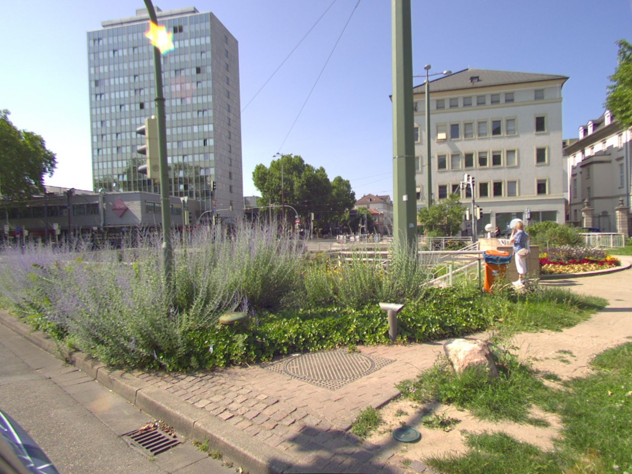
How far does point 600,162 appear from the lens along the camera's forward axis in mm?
49717

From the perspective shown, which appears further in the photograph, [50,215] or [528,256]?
[50,215]

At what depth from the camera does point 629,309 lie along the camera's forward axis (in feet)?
21.3

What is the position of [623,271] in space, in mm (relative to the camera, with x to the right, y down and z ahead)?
(9443, 1045, 11883)

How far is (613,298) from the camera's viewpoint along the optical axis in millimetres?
7670

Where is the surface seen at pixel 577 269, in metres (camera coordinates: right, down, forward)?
(8.19, 0.99, 12.13)

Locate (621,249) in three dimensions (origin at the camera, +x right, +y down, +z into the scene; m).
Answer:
(17.11, 0.68, 21.66)

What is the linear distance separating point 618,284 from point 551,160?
43.3 m

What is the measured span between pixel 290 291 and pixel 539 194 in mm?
48832

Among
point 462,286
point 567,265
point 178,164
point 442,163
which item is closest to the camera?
point 462,286

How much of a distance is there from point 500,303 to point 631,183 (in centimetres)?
5197

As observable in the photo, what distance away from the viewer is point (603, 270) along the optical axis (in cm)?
1187

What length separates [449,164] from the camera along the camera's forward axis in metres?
49.0

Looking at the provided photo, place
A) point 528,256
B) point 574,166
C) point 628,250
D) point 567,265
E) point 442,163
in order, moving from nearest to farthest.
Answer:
point 528,256 < point 567,265 < point 628,250 < point 442,163 < point 574,166

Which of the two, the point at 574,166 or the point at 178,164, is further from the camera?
the point at 178,164

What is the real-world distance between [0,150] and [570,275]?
67.6 metres

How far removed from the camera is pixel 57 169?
66.1m

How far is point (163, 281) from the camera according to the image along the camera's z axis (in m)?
5.04

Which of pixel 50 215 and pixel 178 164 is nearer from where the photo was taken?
pixel 50 215

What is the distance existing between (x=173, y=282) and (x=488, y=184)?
49.1m

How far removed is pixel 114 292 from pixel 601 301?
26.7ft

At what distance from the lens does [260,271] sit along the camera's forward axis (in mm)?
5937

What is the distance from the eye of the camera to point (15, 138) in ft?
184
